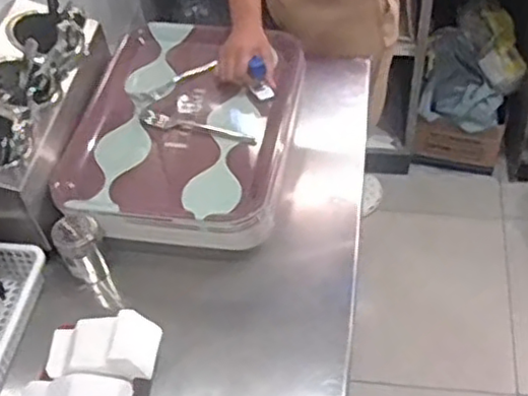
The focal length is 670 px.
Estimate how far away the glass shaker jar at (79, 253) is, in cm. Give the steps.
Endpoints: (64, 215), (103, 280)
Real span ≈ 11.0 cm
Apparent span = √((103 − 64)² + (280 − 215)²) = 76 px
Distance = focal length × real span ÷ apparent span = 670 × 11.0 ÷ 76 = 97.0 cm
